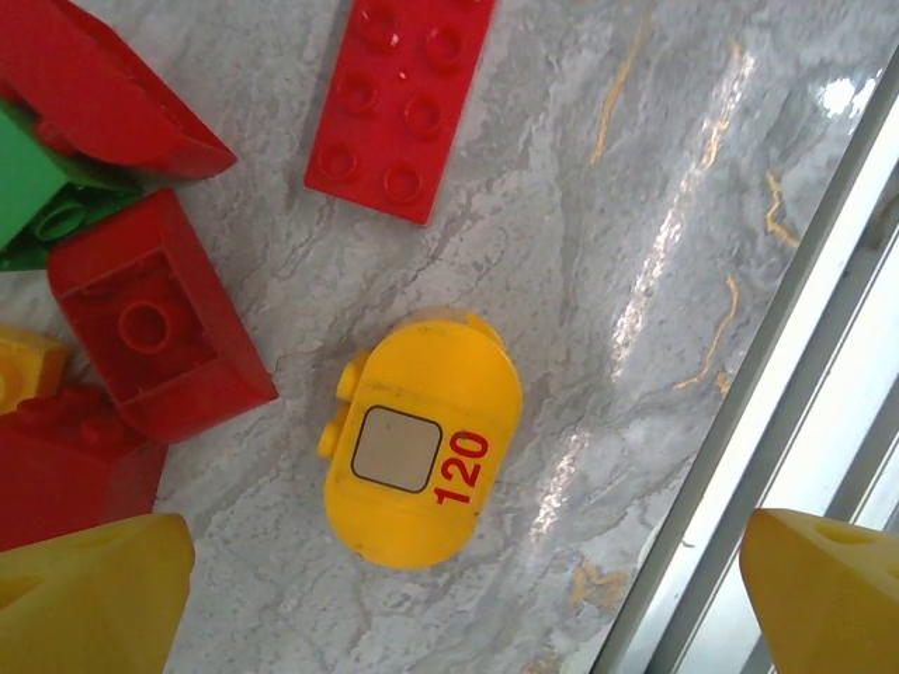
If y grows downward from the top of the photo, does the yellow brick at pixel column 422, row 457 have a bigger y than the green brick at pixel column 37, row 197?
=> Yes.
Sweeping right in the camera image, does the gripper travel toward or away from the green brick at pixel column 37, row 197?
=> Away from.
Looking at this photo, which side of the green brick at pixel column 37, row 197 holds the yellow brick at pixel column 422, row 457, left or right?
=> Right.
